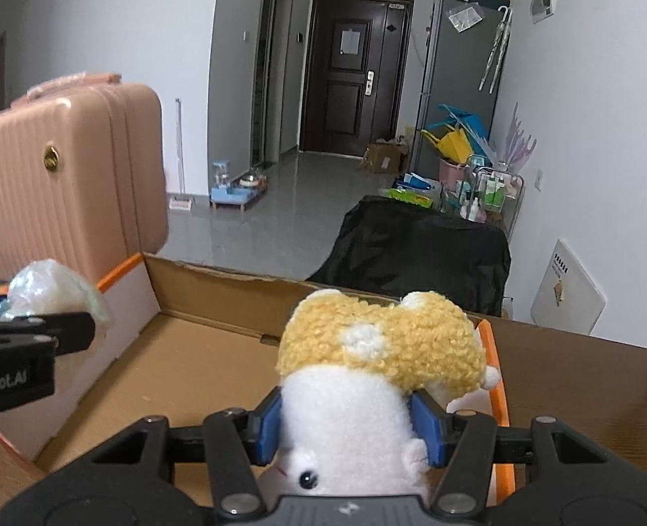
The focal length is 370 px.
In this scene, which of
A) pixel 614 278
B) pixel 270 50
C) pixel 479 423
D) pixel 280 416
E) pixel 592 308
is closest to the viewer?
pixel 479 423

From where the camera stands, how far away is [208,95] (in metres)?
2.33

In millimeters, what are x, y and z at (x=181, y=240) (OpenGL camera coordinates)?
(-936, 167, -2310)

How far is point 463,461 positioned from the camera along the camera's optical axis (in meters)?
0.07

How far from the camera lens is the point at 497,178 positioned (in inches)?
59.78

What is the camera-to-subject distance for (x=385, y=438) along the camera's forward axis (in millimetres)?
102

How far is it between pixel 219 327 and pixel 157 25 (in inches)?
108.97

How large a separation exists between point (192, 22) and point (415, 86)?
9.045 feet

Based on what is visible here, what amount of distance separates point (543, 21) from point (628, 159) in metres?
1.21

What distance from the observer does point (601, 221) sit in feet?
2.84

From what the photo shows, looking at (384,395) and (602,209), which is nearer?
(384,395)

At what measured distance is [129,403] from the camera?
0.844 feet

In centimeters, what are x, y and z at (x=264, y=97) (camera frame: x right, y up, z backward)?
(-59.4, 163.7, -335.0)

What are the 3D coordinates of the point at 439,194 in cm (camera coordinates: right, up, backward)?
(79.9, 49.0, -245.7)

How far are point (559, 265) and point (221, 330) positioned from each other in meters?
1.17

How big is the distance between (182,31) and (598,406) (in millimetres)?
2869

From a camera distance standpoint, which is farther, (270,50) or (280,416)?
(270,50)

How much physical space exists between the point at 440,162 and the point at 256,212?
139.5 cm

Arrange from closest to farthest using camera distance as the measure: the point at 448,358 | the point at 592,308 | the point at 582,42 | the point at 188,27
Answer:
the point at 448,358
the point at 592,308
the point at 582,42
the point at 188,27

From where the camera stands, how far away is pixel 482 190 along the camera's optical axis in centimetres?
160.6

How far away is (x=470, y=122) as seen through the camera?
2.08 metres

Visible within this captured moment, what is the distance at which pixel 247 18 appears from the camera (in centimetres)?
249.6

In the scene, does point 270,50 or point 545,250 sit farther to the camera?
point 270,50
